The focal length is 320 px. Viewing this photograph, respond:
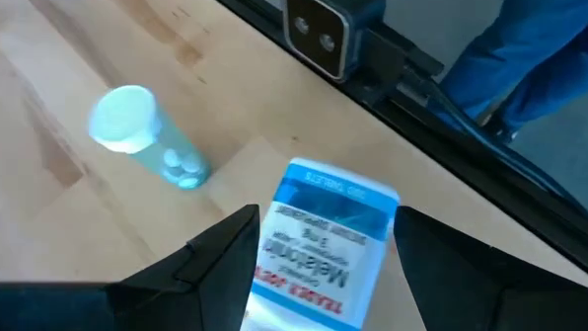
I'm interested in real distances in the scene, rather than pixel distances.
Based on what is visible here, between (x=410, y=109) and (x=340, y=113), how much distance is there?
3.9 cm

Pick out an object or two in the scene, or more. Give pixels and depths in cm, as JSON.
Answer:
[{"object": "blue label", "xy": [323, 244], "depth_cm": 11.7}]

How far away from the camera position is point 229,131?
0.618 feet

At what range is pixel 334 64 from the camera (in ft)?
0.56

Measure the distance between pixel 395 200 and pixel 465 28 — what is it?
1.24m

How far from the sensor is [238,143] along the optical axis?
0.18 meters

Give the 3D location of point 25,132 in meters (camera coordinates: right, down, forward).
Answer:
(-0.172, -0.021, 0.209)

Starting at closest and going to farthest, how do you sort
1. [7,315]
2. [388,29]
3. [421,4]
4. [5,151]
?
[7,315]
[388,29]
[5,151]
[421,4]

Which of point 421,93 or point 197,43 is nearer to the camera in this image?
point 421,93

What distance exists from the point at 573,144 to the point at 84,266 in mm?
1134

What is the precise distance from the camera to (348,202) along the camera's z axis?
0.399 ft

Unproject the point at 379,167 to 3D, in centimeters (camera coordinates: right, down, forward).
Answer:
(4.5, 0.1, 16.8)

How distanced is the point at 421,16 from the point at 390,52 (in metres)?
1.20

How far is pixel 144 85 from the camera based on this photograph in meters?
0.21

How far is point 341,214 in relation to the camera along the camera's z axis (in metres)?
0.12

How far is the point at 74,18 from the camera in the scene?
0.24m

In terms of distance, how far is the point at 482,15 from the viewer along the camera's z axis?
1.12 metres

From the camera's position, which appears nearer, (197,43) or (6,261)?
(6,261)
